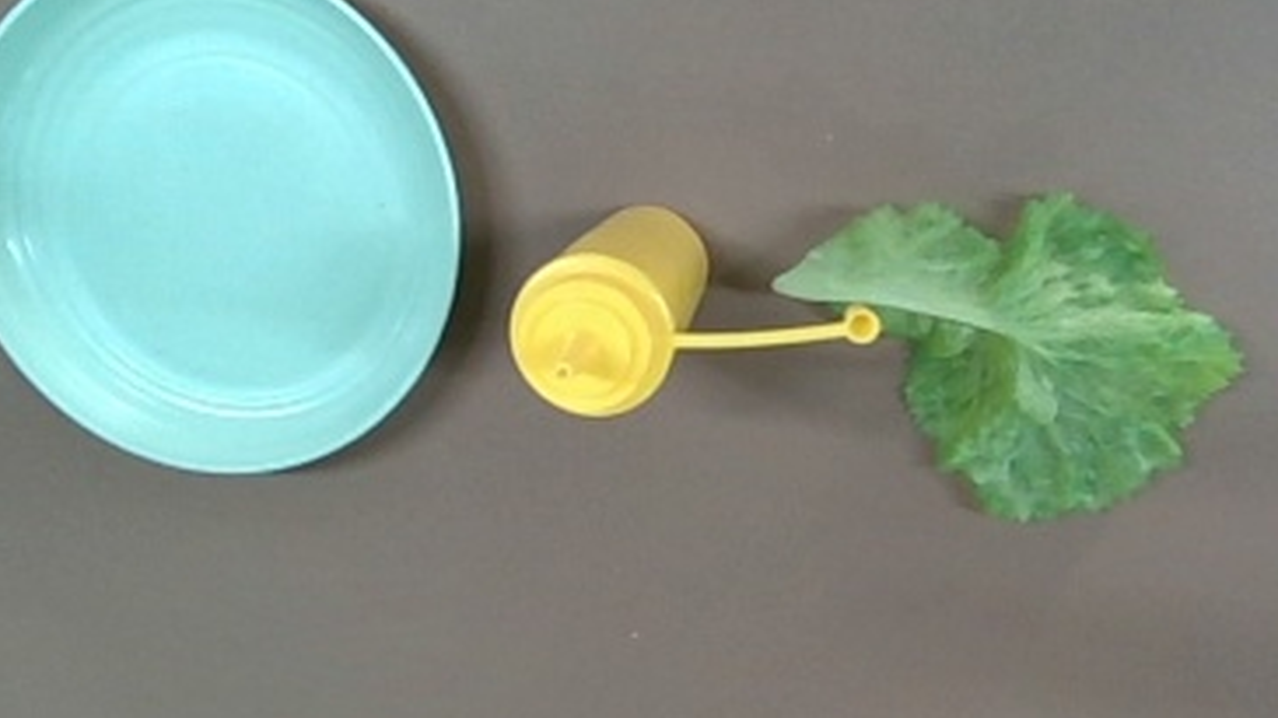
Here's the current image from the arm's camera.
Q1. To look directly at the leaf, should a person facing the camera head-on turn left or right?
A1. Left.

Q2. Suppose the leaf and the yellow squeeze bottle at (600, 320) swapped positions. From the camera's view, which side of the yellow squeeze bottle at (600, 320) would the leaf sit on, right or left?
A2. Left.

